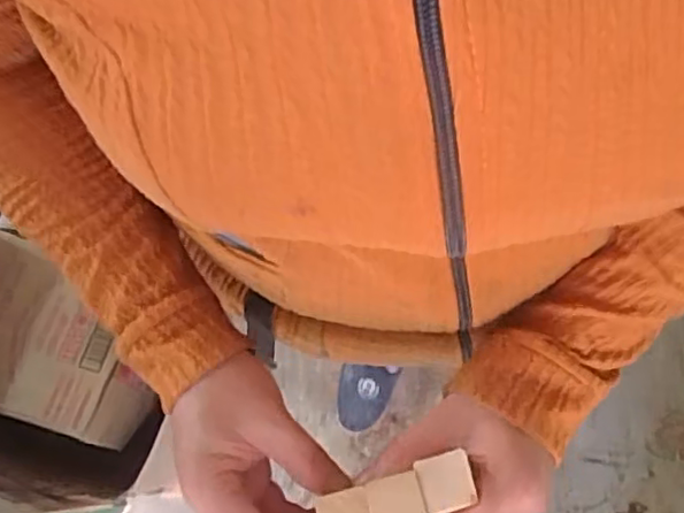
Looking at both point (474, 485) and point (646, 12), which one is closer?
point (646, 12)

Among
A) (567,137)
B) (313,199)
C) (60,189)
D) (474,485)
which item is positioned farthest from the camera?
(60,189)

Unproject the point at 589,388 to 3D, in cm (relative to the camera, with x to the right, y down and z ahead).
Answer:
(12.7, 6.8, 36.1)

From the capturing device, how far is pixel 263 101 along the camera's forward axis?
22.7cm

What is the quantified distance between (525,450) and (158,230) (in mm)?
226

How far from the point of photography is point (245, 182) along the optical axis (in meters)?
0.248

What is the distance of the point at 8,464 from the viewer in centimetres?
98.8

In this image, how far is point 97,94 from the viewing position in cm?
25.1

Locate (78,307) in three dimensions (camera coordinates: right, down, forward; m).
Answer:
(-0.364, 0.072, 1.005)

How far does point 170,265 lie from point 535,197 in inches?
8.70

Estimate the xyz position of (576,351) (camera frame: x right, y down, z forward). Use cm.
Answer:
(12.0, 4.9, 36.1)

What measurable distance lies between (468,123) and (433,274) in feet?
0.446

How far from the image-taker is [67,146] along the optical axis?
38.4cm

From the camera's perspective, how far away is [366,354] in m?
0.474

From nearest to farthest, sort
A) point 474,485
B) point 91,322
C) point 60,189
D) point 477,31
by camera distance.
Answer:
point 477,31 → point 474,485 → point 60,189 → point 91,322

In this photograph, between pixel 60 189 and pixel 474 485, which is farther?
pixel 60 189

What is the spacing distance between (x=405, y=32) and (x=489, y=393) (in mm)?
211

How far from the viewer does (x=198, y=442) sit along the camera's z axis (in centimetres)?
34.9

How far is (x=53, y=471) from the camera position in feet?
3.366

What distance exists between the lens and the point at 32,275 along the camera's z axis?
1.005m

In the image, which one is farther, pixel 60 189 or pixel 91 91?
pixel 60 189

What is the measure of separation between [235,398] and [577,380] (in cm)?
17.4
